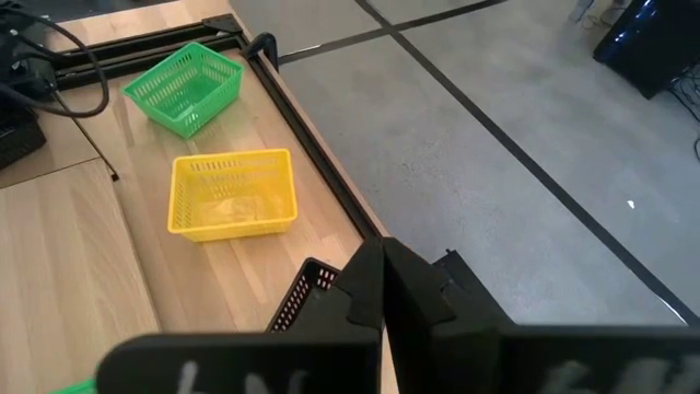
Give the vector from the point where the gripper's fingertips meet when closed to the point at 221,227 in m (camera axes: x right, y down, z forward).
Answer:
(-0.168, 0.023, 0.317)

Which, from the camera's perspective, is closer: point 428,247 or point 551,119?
point 428,247

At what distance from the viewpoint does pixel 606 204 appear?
1590 millimetres

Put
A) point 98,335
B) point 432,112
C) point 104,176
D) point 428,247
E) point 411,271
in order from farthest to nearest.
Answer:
point 432,112
point 428,247
point 104,176
point 98,335
point 411,271

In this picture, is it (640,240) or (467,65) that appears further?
(467,65)

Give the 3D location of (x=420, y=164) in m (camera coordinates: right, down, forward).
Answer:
(0.315, -0.128, 1.585)

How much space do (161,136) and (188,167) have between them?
0.416 feet

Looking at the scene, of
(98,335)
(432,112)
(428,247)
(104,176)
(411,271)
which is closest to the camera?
(411,271)

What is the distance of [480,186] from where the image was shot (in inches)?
61.52

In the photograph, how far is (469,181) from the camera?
5.152 ft

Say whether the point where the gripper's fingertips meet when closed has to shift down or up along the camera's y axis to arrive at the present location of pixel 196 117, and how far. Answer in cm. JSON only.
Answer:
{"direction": "up", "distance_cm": 13.4}

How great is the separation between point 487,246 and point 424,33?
1403 mm

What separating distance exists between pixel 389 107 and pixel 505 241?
0.831 m

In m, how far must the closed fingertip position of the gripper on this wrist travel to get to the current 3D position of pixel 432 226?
1.362

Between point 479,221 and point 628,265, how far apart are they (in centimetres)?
63.0

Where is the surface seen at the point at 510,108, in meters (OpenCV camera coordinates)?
(0.849, -0.448, 1.857)

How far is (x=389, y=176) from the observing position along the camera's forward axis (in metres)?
1.533

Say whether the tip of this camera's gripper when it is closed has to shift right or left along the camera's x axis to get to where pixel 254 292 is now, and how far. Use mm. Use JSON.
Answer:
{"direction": "left", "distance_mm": 130}

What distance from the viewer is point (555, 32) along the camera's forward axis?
2.319 m

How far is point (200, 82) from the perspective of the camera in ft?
2.021

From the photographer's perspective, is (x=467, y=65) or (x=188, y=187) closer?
(x=188, y=187)

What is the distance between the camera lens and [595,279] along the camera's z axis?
138.3cm

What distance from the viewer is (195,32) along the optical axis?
26.36 inches

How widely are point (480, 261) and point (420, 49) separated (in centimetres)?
130.0

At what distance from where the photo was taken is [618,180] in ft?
5.494

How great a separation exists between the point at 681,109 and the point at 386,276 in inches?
108.63

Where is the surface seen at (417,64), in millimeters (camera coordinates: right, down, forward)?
(374, -726, 1971)
